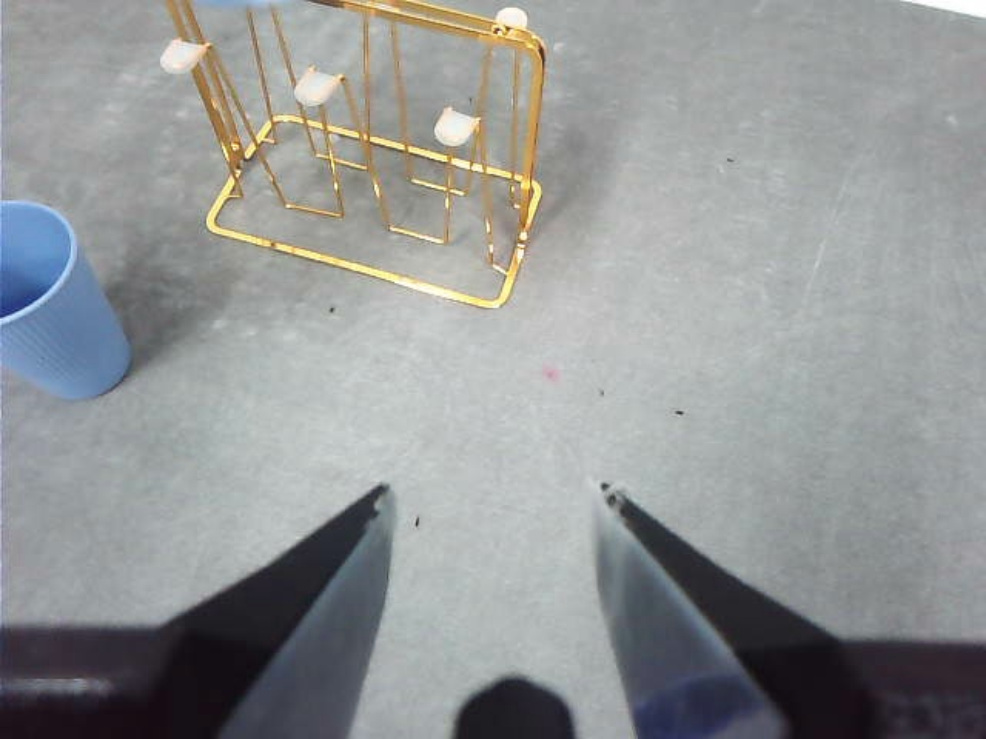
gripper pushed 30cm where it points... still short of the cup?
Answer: no
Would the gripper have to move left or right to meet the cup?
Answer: left
